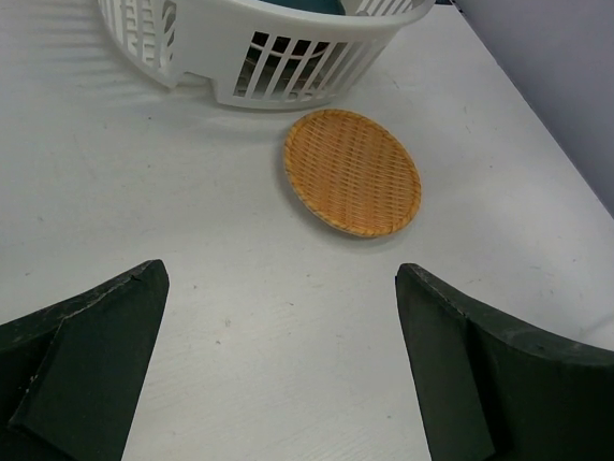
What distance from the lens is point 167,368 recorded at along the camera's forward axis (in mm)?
353

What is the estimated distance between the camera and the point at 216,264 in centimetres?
41.0

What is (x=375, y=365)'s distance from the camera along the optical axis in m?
0.422

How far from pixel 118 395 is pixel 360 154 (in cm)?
46.2

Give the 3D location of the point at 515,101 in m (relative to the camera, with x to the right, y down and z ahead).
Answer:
(0.370, -0.228, 0.749)

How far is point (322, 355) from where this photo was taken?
0.407 m

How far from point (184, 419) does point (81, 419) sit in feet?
0.907

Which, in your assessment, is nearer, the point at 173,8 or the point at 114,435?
the point at 114,435

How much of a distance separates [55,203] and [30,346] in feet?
1.174

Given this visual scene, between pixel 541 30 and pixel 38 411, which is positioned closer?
pixel 38 411

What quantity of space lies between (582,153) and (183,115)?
0.692m

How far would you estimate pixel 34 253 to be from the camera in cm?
35.4

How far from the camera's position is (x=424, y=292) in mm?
118

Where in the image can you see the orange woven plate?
(353,172)

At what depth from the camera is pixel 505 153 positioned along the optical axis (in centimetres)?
66.5

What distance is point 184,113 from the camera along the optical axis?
1.567 feet

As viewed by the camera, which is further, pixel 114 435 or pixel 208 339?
pixel 208 339

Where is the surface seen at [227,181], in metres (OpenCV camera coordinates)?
(-0.087, -0.054, 0.458)
